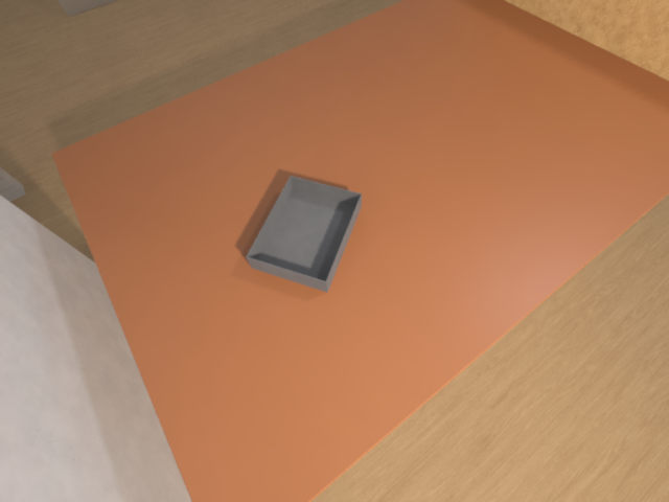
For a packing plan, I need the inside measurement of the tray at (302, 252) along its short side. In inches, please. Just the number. 5.7
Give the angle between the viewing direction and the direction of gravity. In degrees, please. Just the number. 30
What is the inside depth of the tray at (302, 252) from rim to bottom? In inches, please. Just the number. 1.6
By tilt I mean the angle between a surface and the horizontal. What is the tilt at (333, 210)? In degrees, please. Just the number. 0
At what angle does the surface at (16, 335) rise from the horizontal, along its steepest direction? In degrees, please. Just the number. 90
